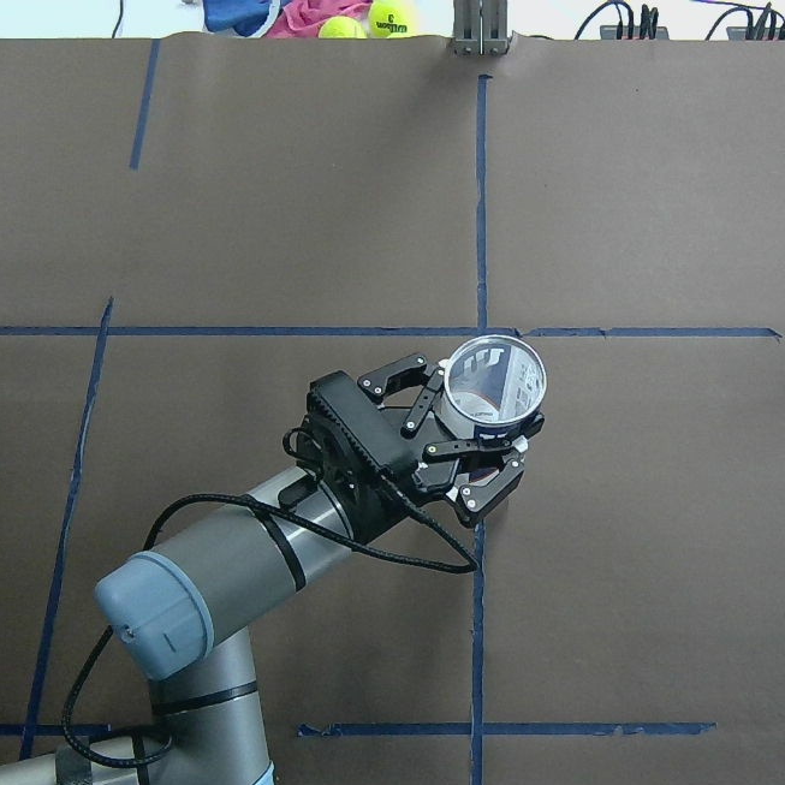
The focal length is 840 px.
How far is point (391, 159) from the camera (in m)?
0.977
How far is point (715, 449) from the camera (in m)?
0.855
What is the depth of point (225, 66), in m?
1.024
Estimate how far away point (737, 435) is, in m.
0.859
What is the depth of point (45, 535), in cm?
81.7
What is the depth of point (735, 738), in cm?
75.8
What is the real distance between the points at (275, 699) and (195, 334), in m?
0.388
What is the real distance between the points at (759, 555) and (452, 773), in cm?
35.3
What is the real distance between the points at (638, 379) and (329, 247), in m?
0.371
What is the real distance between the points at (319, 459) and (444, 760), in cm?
34.1
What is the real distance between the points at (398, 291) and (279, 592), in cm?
44.9
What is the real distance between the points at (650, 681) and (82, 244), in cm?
76.1
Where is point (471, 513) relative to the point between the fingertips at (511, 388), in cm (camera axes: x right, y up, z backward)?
-3.0, -9.4, 6.9
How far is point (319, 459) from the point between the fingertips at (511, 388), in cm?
18.5
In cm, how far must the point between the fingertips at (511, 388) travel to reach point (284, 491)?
20.8
